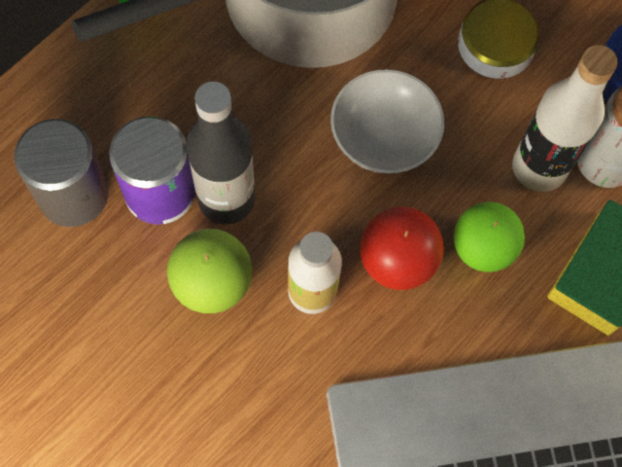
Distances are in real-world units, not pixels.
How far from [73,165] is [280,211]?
224mm

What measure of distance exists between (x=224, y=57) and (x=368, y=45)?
15.9cm

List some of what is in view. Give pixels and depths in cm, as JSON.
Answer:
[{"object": "bowl", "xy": [387, 121], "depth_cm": 116.2}, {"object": "can", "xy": [153, 169], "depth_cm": 102.3}]

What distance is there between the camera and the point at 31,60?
1.18 m

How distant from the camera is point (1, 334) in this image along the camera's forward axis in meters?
1.08

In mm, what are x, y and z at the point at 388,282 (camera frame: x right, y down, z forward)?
(76, 48, 1058)

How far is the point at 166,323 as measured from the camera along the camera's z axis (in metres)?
1.09

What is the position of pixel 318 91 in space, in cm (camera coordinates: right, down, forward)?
(0.8, -15.4, 117.7)

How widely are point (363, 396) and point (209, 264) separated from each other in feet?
0.65

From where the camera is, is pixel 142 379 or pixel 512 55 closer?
pixel 142 379

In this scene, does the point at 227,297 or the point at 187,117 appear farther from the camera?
the point at 187,117

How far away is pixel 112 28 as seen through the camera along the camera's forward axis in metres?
1.05

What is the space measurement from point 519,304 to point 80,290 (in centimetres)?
44.6

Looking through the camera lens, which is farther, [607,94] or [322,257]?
[607,94]

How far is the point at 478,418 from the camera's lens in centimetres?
105.0

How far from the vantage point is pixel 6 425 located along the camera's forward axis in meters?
1.05

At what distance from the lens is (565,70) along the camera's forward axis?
119.3 cm

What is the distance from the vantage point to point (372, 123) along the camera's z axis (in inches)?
45.72
